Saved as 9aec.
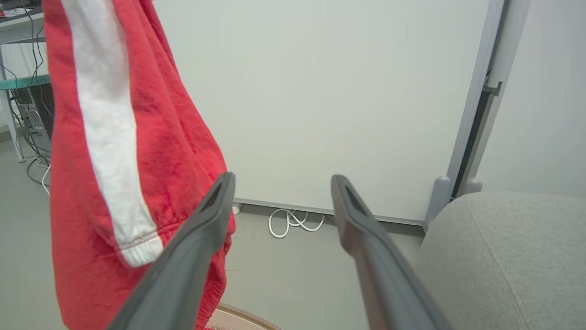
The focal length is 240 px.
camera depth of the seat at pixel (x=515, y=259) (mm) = 290
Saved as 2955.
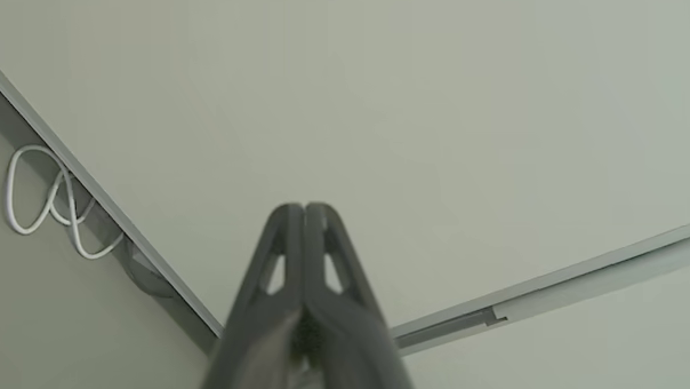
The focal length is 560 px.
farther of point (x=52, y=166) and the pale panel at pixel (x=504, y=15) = point (x=52, y=166)
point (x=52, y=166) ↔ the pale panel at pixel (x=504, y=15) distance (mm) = 664
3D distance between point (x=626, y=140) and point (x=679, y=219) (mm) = 169
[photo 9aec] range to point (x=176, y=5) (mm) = 665
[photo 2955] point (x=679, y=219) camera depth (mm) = 825
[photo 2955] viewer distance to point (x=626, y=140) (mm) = 754
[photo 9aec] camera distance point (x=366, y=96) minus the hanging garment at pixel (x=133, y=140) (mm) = 521
